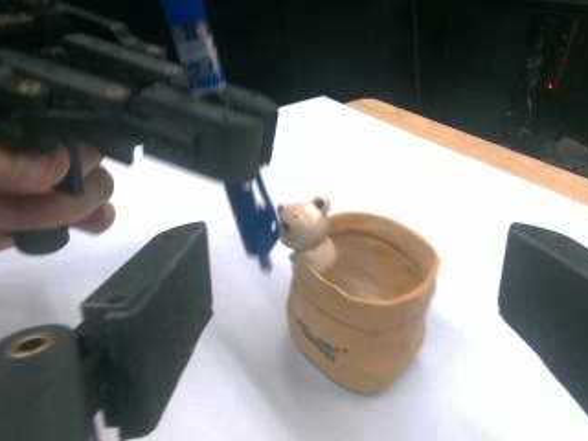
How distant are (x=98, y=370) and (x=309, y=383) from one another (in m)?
0.190

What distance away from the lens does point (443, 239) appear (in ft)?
1.113

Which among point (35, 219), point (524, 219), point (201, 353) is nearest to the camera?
point (35, 219)

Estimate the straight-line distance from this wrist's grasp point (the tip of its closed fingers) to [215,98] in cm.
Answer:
6.8

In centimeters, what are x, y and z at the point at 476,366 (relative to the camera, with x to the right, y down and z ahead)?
(11.2, 8.9, 23.8)

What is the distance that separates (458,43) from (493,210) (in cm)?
124.3

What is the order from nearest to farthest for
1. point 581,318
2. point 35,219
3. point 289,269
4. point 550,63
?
point 581,318 → point 35,219 → point 289,269 → point 550,63

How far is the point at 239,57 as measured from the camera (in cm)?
111.3

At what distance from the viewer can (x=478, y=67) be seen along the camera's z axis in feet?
4.640

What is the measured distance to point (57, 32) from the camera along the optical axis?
0.160m

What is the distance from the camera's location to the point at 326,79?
4.497 ft

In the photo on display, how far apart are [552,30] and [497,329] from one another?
199.7 cm

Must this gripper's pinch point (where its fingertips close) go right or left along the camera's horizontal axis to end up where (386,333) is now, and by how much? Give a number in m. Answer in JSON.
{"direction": "right", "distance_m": 0.032}

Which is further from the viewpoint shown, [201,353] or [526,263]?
[201,353]

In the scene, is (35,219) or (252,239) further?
(35,219)

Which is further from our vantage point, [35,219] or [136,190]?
[136,190]

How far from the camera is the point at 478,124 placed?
1527mm

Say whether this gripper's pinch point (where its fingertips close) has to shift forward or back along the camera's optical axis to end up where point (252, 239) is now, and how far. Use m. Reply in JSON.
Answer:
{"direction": "forward", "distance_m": 0.049}

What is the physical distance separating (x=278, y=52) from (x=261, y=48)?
0.062 meters

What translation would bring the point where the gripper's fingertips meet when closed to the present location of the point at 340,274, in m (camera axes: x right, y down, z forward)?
(0.016, 0.026, 0.140)

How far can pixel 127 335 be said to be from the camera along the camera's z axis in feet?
0.209

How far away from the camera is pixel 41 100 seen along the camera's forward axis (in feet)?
0.391

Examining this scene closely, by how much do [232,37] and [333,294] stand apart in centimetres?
103.8

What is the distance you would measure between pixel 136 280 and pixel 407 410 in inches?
7.72

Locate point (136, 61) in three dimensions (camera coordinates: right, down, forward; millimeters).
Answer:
(-61, -62, 159)

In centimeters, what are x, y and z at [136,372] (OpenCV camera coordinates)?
(-2.6, 2.5, 6.7)

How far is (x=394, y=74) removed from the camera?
4.738ft
